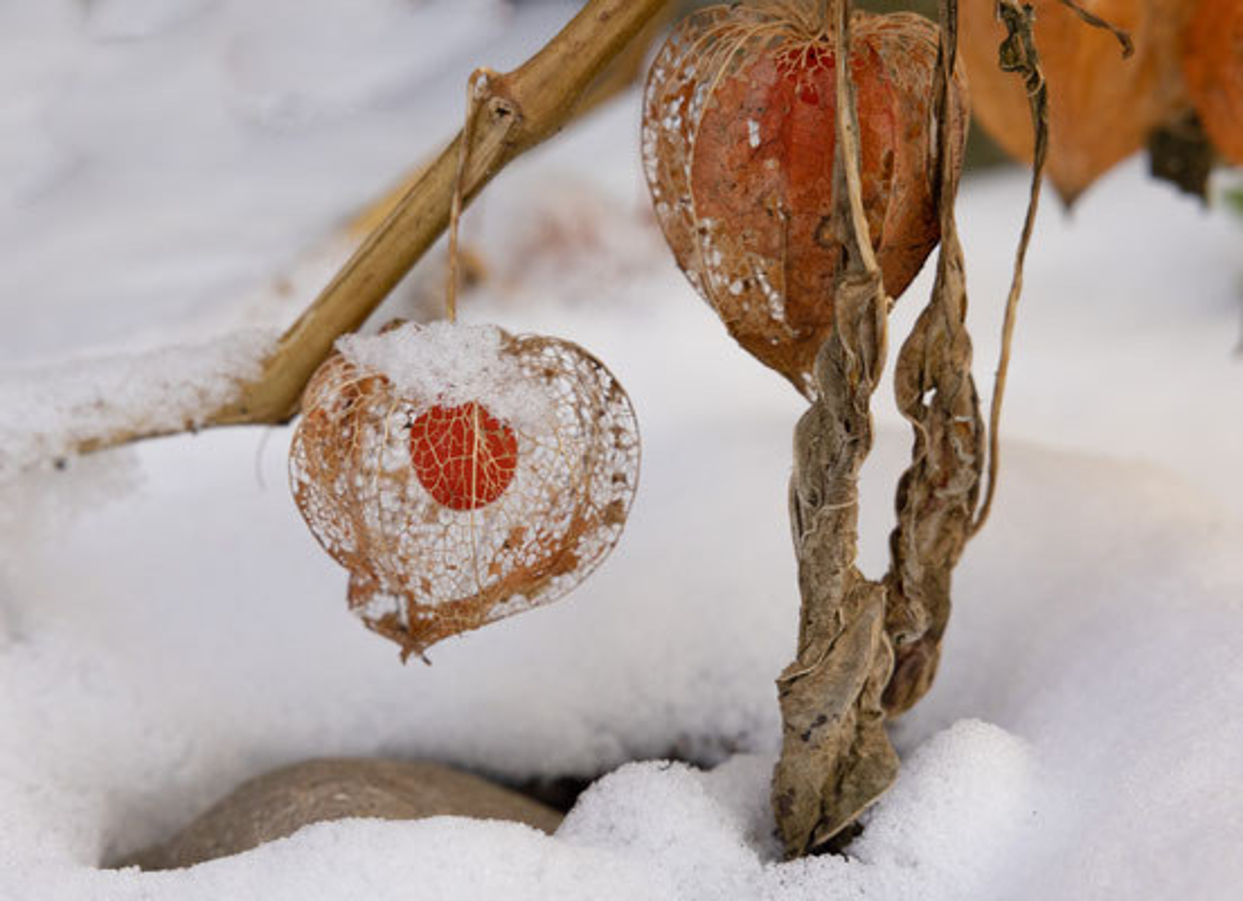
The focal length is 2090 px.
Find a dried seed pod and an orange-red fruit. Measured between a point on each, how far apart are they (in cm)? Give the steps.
Dried seed pod: at (462, 474), depth ≈ 27.3 cm
Orange-red fruit: at (784, 165), depth ≈ 27.2 cm
Gap in the image plane ≈ 5.8 cm
Depth gap = 27.3 - 27.2 = 0.1 cm
Straight-line distance = √(gap in the image plane² + depth gap²) = √(5.8² + 0.1²) = 5.8 cm
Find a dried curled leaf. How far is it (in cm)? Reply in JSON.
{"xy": [836, 598], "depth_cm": 27.7}
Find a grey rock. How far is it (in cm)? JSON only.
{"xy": [338, 800], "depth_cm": 29.7}
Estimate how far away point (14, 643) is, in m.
0.329
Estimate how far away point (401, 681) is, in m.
0.336
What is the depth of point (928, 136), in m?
0.269
